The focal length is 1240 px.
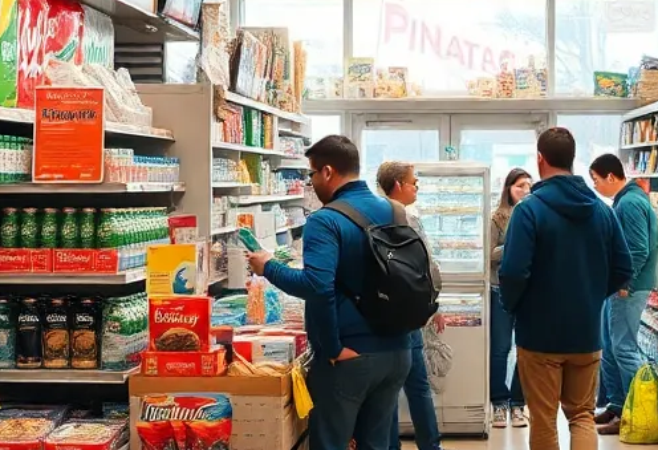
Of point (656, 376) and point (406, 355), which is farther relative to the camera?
point (656, 376)

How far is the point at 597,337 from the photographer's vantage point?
233 inches

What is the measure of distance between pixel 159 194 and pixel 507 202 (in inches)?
130

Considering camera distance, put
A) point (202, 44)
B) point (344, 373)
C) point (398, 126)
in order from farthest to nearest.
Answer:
point (398, 126) > point (202, 44) > point (344, 373)

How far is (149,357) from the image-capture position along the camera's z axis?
479cm

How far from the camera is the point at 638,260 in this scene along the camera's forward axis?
8476mm

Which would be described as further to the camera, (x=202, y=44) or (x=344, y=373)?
(x=202, y=44)

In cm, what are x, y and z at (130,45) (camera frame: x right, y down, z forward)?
(-121, -110, 767)

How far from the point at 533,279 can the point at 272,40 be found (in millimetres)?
3583

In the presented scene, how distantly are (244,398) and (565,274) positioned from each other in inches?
71.4

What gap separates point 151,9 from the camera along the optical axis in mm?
7132

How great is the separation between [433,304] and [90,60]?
8.10 ft

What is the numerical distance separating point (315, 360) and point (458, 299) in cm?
361

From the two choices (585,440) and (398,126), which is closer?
(585,440)

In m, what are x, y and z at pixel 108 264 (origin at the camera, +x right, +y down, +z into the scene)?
(-0.88, 0.16, 5.11)

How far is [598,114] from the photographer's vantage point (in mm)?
12666

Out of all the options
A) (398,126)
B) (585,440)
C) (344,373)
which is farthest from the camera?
(398,126)

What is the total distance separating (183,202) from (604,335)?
4.25 m

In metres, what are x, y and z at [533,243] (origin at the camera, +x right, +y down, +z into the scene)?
(0.98, 0.09, 5.86)

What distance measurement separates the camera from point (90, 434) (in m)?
5.00

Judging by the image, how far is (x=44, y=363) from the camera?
5174 mm

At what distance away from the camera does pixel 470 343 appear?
328 inches

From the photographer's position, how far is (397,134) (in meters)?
12.9
